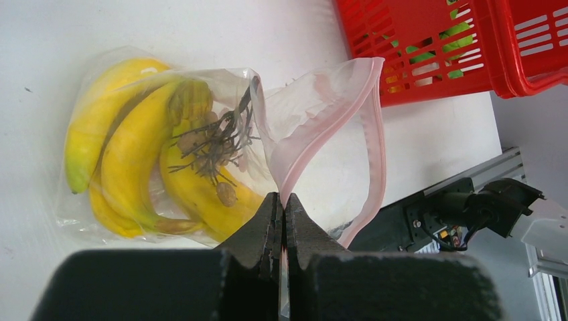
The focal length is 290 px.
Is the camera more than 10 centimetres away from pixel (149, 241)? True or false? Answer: true
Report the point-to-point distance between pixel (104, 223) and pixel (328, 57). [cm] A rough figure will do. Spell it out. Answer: thirty-eight centimetres
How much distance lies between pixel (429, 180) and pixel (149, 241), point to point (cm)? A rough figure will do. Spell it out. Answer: forty-eight centimetres
